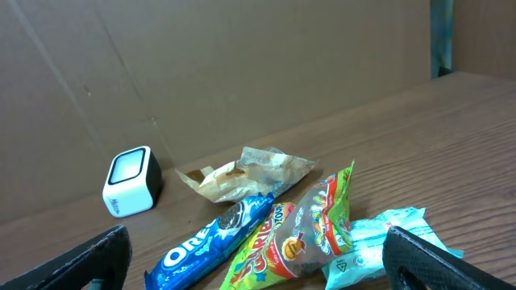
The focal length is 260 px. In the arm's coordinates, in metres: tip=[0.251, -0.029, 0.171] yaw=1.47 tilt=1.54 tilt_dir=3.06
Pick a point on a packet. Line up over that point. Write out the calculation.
Packet: at (285, 250)
Where the gripper would land: below the image
Error right in the image ~ -0.013 m
Error up in the image ~ 0.110 m
Image right, in the arm's axes = (cos(yaw), sin(yaw)) = (cos(1.47), sin(1.47)) = (0.101, 0.995)
Image up, in the arm's axes = (-sin(yaw), cos(yaw)) = (-0.995, 0.101)
Move = error right * image right + error up * image up = -0.013 * (0.101, 0.995) + 0.110 * (-0.995, 0.101) = (-0.111, -0.002) m
Goal = tip + move = (0.251, -0.029) + (-0.111, -0.002) = (0.140, -0.031) m
Distance to move = sqrt((-0.111)**2 + (-0.002)**2) = 0.111 m
Lined up before the move (within 0.02 m)? 0.111 >= 0.02, so no
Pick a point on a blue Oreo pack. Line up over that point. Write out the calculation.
Blue Oreo pack: at (194, 258)
Where the gripper would land: below the image
Error right in the image ~ -0.127 m
Error up in the image ~ 0.146 m
Image right, in the arm's axes = (cos(yaw), sin(yaw)) = (cos(1.47), sin(1.47)) = (0.101, 0.995)
Image up, in the arm's axes = (-sin(yaw), cos(yaw)) = (-0.995, 0.101)
Move = error right * image right + error up * image up = -0.127 * (0.101, 0.995) + 0.146 * (-0.995, 0.101) = (-0.158, -0.112) m
Goal = tip + move = (0.251, -0.029) + (-0.158, -0.112) = (0.093, -0.141) m
Distance to move = sqrt((-0.158)**2 + (-0.112)**2) = 0.194 m
Lined up before the move (within 0.02 m)? 0.194 >= 0.02, so no
